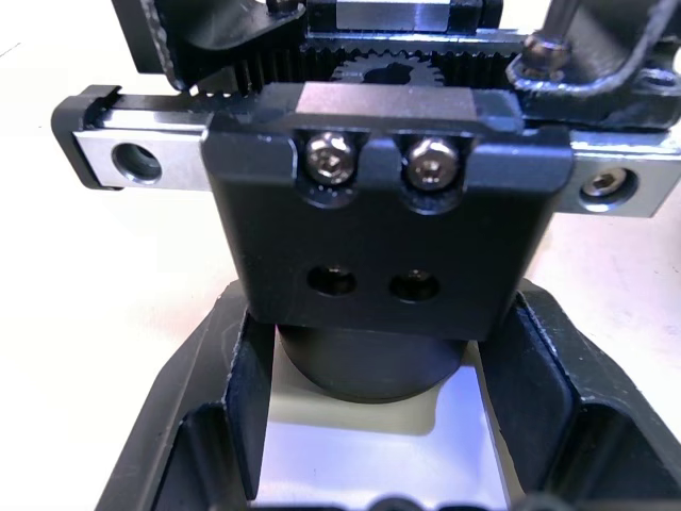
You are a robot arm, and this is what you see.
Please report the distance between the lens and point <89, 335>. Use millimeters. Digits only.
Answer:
102
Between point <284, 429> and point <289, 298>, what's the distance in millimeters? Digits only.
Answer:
42
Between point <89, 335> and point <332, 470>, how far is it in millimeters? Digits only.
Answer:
68
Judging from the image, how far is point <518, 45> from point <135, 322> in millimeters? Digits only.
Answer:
101
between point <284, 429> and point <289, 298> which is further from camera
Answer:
point <284, 429>
